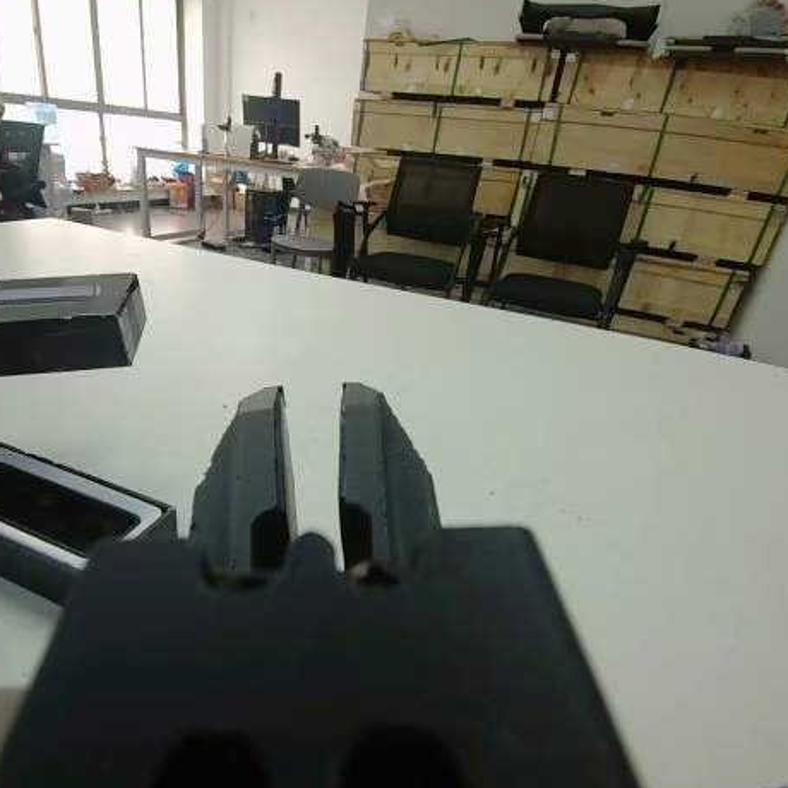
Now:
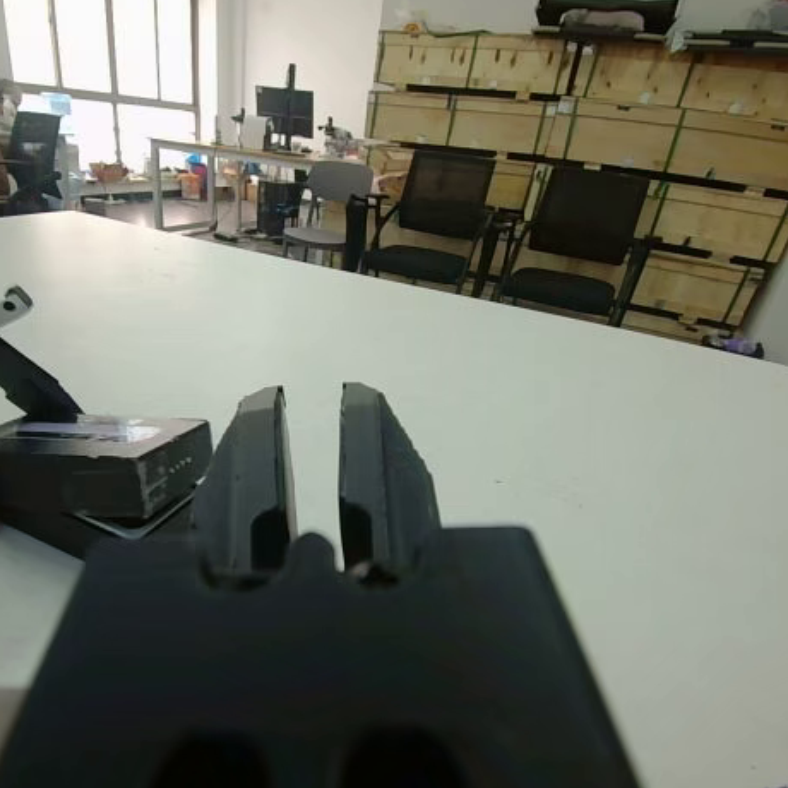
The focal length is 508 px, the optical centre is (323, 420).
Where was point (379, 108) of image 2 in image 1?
[365, 116]
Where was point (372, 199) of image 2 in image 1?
[360, 206]
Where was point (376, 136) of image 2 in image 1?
[362, 144]
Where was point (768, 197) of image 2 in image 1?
[751, 201]
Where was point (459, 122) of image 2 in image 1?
[445, 129]
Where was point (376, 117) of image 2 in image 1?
[362, 125]
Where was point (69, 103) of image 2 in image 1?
[55, 113]
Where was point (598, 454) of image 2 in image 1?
[599, 462]
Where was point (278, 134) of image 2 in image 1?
[265, 143]
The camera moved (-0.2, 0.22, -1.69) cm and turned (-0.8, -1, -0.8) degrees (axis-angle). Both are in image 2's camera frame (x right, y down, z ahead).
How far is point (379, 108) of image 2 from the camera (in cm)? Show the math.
Same point in image 1: (365, 116)
Lens distortion: small
With the camera's turn undone = (365, 116) rotated by (0.8, 1, 0.8) degrees = (379, 106)
Shift in y = 106 - 108 = -2 px, too small to triangulate
Depth ≈ 295.0 cm
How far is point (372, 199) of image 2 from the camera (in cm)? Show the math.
Same point in image 1: (360, 206)
Lens distortion: small
With the camera's turn undone = (360, 206) rotated by (0.8, 1, 0.8) degrees = (372, 198)
Shift in y = 198 - 199 = -1 px, too small to triangulate
Depth ≈ 252.2 cm
